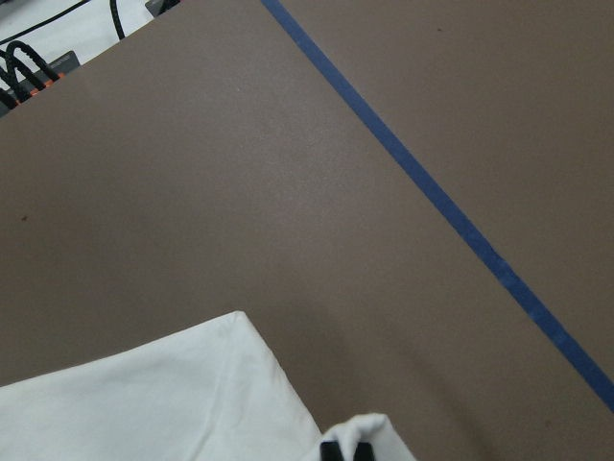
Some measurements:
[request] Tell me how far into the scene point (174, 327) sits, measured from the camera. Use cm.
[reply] About 25.0 centimetres
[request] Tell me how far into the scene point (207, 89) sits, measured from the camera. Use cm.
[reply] About 29.7 centimetres
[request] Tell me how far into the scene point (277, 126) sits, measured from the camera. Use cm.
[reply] About 28.3 centimetres
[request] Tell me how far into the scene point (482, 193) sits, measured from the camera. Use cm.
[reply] About 25.7 centimetres
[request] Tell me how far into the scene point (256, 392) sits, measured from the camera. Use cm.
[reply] About 22.8 centimetres
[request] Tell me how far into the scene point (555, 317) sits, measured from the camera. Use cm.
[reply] About 23.3 centimetres
